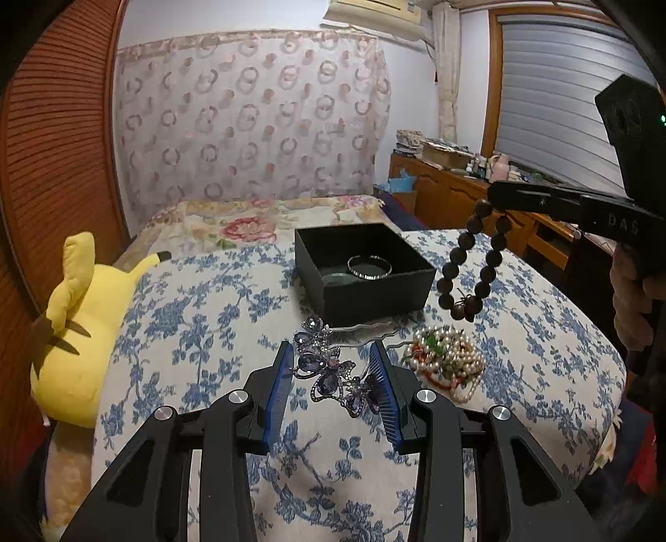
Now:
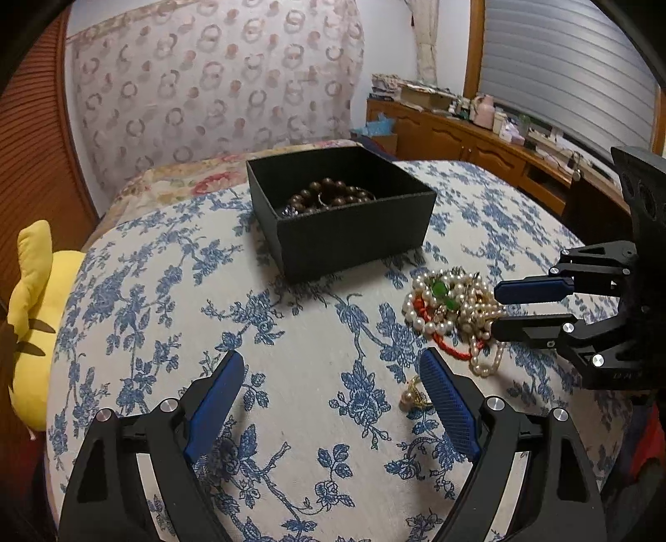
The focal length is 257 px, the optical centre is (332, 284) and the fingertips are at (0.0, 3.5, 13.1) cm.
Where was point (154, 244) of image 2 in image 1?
[211, 283]
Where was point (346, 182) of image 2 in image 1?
[370, 252]
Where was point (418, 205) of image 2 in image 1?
[422, 279]
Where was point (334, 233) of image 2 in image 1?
[361, 297]
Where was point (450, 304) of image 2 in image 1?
[438, 351]
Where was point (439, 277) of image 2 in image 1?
[432, 332]
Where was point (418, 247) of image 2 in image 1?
[421, 308]
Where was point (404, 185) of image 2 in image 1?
[414, 260]
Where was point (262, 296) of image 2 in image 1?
[305, 336]
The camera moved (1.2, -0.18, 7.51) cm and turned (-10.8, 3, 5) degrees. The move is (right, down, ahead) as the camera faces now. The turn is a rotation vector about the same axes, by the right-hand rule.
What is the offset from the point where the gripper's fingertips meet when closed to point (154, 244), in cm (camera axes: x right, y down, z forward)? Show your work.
In image 1: (211, 283)
Lens distortion: too large to triangulate
Depth by eye ≈ 22.0 cm
Right of the camera ≈ -18.8 cm
Down from the camera ≈ -4.2 cm
Offset = (right, down, depth) - fingertips = (-18.8, -4.2, 22.0) - (0.0, 3.5, 13.1) = (-18.8, -7.7, 8.9) cm
Between the fingers? no
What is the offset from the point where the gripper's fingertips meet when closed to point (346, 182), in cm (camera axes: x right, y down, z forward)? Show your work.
In image 1: (370, 252)
Lens distortion: too large to triangulate
Depth by eye ≈ 27.4 cm
Right of the camera ≈ 1.6 cm
Down from the camera ≈ -11.4 cm
Offset = (right, down, depth) - fingertips = (1.6, -11.4, 27.4) - (0.0, 3.5, 13.1) = (1.6, -14.9, 14.3) cm
Between the fingers? no
